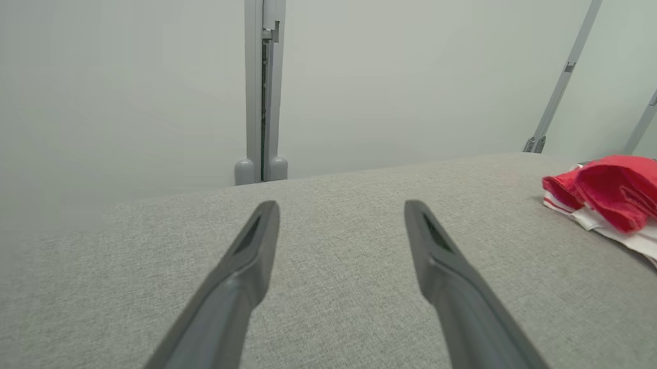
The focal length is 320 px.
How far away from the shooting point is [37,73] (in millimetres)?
457

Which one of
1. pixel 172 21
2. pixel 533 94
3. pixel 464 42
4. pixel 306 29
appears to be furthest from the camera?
pixel 533 94

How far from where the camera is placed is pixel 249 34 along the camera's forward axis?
55.3 cm

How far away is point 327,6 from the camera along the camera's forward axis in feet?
1.910

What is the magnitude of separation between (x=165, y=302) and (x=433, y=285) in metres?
0.168

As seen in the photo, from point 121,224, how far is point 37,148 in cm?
38.5

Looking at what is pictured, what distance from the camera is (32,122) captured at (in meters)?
0.482

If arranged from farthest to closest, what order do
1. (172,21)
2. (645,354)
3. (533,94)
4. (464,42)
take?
(533,94) → (464,42) → (172,21) → (645,354)

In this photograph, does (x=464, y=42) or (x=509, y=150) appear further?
(x=509, y=150)

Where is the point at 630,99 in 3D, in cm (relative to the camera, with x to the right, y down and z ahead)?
(122.3, -34.5, 115.5)

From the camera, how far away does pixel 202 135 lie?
1.974 ft

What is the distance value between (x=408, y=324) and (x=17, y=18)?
59.9 cm

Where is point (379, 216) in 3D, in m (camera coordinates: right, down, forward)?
(0.048, 0.030, 0.286)

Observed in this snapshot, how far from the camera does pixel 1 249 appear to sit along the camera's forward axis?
22.1 centimetres

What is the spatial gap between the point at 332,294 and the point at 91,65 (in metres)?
0.515

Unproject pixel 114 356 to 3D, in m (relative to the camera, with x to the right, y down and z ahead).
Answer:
(-0.103, 0.084, 0.155)

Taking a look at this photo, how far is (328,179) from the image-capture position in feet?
1.212

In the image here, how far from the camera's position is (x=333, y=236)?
0.252 m

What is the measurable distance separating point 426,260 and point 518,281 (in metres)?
0.194

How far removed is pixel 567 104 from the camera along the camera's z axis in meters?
1.097

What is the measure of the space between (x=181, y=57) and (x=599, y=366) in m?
0.622

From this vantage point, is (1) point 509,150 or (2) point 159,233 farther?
(1) point 509,150

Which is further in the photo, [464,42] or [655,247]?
[464,42]
